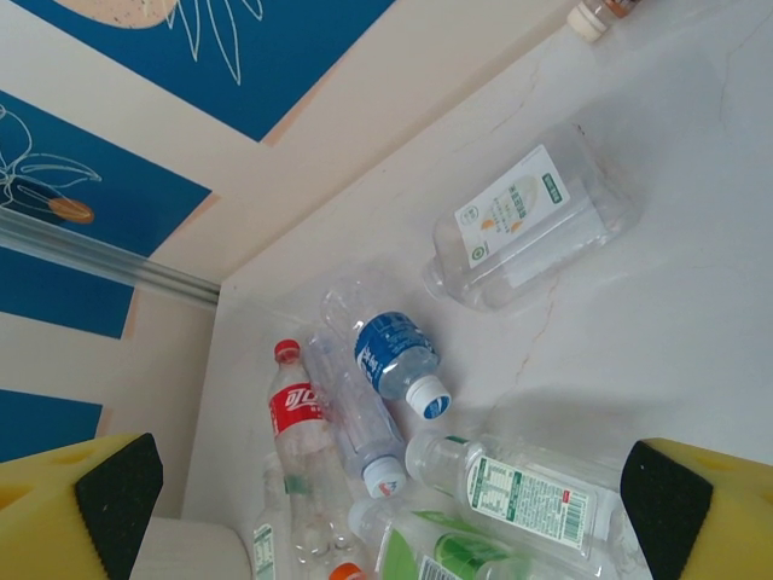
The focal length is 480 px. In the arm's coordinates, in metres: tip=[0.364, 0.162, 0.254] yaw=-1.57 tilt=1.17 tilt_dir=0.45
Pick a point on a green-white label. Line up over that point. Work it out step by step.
Green-white label: pixel (533, 502)
Spot straight below the gripper: (732, 518)
Error right in the image ≈ -0.076 m
Error up in the image ≈ 0.008 m
Image right, in the arm's axes = (cos(yaw), sin(yaw)) = (cos(-1.57), sin(-1.57)) = (0.001, -1.000)
Image up, in the arm's axes = (-sin(yaw), cos(yaw)) = (1.000, 0.001)
Move = error right · image right + error up · image up = -0.076 · (0.001, -1.000) + 0.008 · (1.000, 0.001) = (0.008, 0.076) m
New position = tip + move = (0.364, 0.162) + (0.008, 0.076) = (0.372, 0.238) m
Length of the move = √(0.008² + 0.076²) = 0.076 m
Lined up already (within 0.02 m)? 0.076 ≥ 0.02, so no
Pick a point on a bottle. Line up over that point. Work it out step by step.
Bottle: pixel (553, 208)
Spot straight below the gripper: (732, 518)
Error right in the image ≈ -0.034 m
Error up in the image ≈ 0.187 m
Image right, in the arm's axes = (cos(yaw), sin(yaw)) = (cos(-1.57), sin(-1.57)) = (0.001, -1.000)
Image up, in the arm's axes = (-sin(yaw), cos(yaw)) = (1.000, 0.001)
Move = error right · image right + error up · image up = -0.034 · (0.001, -1.000) + 0.187 · (1.000, 0.001) = (0.187, 0.034) m
New position = tip + move = (0.364, 0.162) + (0.187, 0.034) = (0.551, 0.196) m
Length of the move = √(0.187² + 0.034²) = 0.190 m
Lined up already (within 0.02 m)? 0.190 ≥ 0.02, so no
